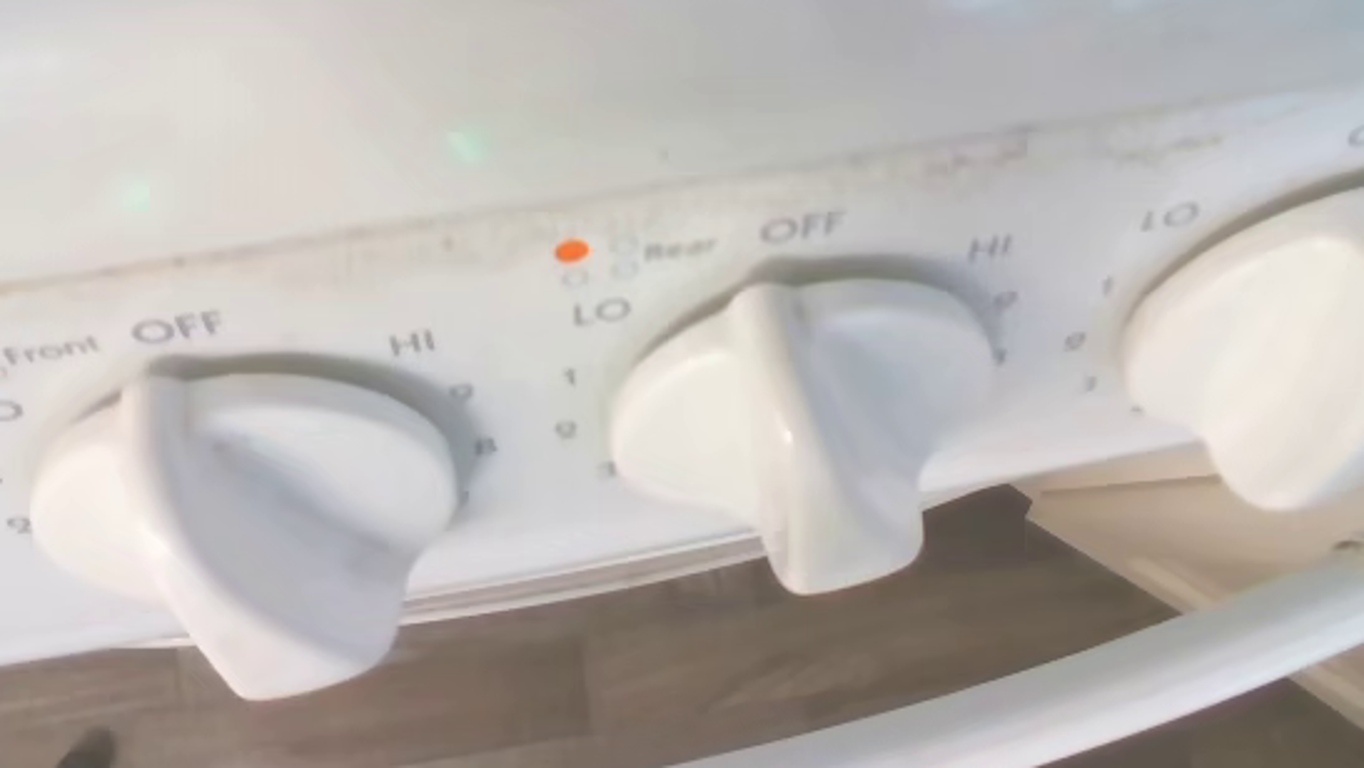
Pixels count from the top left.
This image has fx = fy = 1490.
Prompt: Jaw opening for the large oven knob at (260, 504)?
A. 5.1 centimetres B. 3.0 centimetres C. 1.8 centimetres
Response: B. 3.0 centimetres

